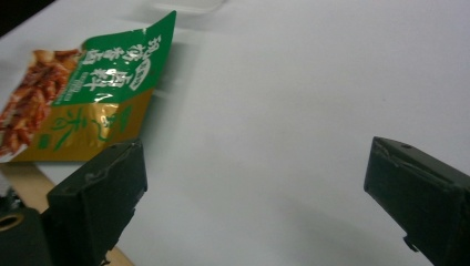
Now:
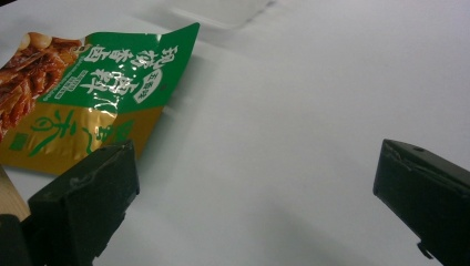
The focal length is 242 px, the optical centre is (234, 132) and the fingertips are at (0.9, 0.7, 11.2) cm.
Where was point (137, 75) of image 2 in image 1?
[130, 68]
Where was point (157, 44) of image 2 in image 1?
[144, 38]
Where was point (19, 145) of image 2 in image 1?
[44, 144]
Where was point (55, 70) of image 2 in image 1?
[61, 77]
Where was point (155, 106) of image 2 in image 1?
[146, 90]
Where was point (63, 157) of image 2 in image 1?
[81, 146]
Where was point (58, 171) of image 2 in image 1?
[78, 158]
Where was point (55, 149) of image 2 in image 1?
[73, 141]
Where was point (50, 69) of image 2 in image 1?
[56, 77]
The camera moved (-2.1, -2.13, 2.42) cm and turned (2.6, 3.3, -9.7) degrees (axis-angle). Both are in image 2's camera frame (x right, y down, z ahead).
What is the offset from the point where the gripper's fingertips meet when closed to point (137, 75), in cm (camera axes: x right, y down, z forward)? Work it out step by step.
Same point in image 1: (130, 68)
Lens distortion: small
With the camera's turn undone = (130, 68) rotated by (-2.6, -3.3, 9.7) degrees = (126, 60)
Shift in y = 60 - 75 = -15 px
Pixels from centre = 60 - 132 = -72 px
Depth = (focal length * move down - pixels from centre * move ahead) / shift = (242 * (-2.13) - (-72) * 2.42) / (-15) = (-515.46 - (-174.24)) / (-15) = -341.22 / (-15) = 22.7 cm
Right of the camera = (x - centre x) * depth / focal length = (137 - 234) * 22.7 / 242 = -9.1 cm
Down from the camera = (y - centre y) * depth / focal length = (75 - 132) * 22.7 / 242 = -5.3 cm
From the fingertips = (right, down, depth) - fingertips = (-9.1, -5.3, 22.7) - (0.9, 0.7, 11.2) = (-10.0, -6.0, 11.5) cm
Between the fingers? no
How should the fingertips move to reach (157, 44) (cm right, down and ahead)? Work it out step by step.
Same point in image 1: (144, 38)
Lens distortion: small, but the shift is too small to rely on once the turn is undone
Estimated depth ≈ 24.4 cm
Right of the camera = (x - centre x) * depth / focal length = (157 - 234) * 24.4 / 242 = -7.8 cm
Down from the camera = (y - centre y) * depth / focal length = (44 - 132) * 24.4 / 242 = -8.9 cm
From the fingertips = (right, down, depth) - fingertips = (-7.8, -8.9, 24.4) - (0.9, 0.7, 11.2) = (-8.7, -9.6, 13.2) cm
Between the fingers? no
